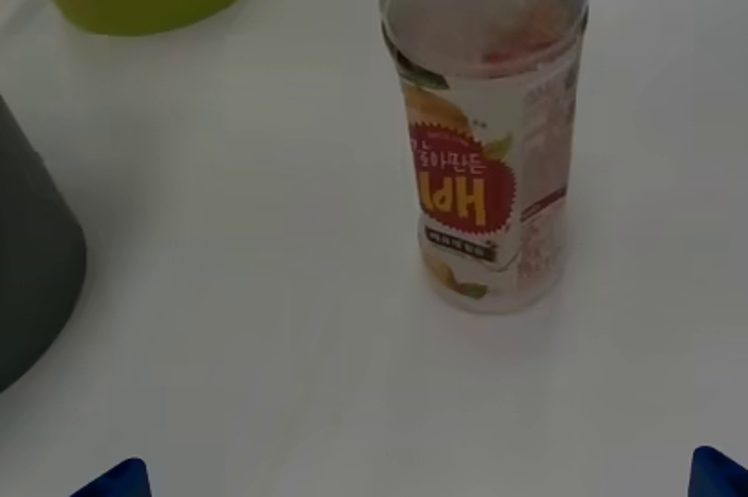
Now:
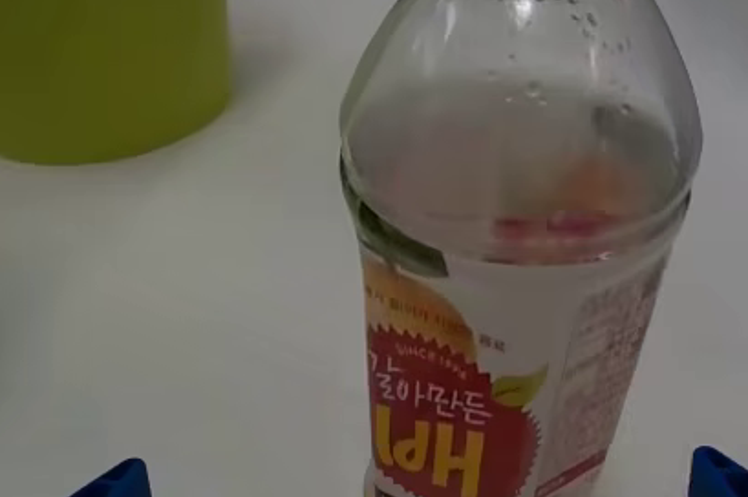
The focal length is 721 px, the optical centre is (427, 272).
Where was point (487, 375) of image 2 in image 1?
[479, 143]
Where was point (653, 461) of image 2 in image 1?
[617, 205]
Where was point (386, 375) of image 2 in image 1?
[423, 151]
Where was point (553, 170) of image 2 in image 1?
[499, 24]
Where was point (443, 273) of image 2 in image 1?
[446, 87]
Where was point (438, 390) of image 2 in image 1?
[453, 156]
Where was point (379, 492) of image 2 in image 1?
[428, 230]
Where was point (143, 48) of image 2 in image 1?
out of view
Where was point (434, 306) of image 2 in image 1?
[445, 105]
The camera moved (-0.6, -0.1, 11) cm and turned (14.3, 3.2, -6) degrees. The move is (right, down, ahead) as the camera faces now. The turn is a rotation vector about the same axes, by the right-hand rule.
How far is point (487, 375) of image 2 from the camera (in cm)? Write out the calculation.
Same point in image 1: (479, 143)
Lens distortion: small
With the camera's turn undone = (479, 143) rotated by (-14.3, -3.2, 6) degrees = (442, 328)
Shift in y = 328 - 375 = -47 px
Pixels from centre = 328 - 272 = 56 px
Depth = (focal length * move down - pixels from centre * move ahead) / shift = (721 * (-0.1) - 56 * 11) / (-47) = (-72.1 - 616) / (-47) = -688.1 / (-47) = 14.6 cm
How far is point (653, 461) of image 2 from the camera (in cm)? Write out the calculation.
Same point in image 1: (617, 205)
Lens distortion: small
With the camera's turn undone = (617, 205) rotated by (-14.3, -3.2, 6) degrees = (573, 404)
Shift in x = 573 - 653 = -80 px
Pixels from centre = 573 - 427 = 146 px
Depth = (focal length * move right - pixels from centre * move ahead) / shift = (721 * (-0.6) - 146 * 11) / (-80) = (-432.6 - 1606) / (-80) = -2038.6 / (-80) = 25.5 cm
